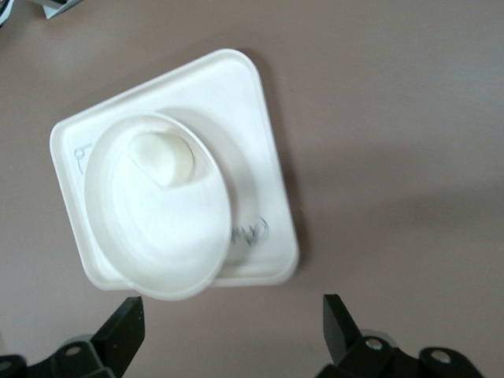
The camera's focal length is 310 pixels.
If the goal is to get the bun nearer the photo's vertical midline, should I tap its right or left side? left
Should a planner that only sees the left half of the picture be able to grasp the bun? yes
